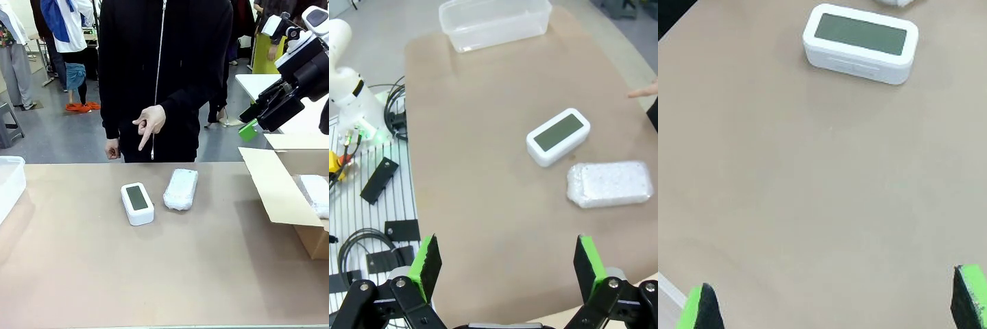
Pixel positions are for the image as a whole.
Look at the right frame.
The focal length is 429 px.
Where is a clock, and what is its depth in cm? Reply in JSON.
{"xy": [860, 44], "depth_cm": 49.5}
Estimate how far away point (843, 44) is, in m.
0.497
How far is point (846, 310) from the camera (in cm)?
44.7
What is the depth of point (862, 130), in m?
0.510
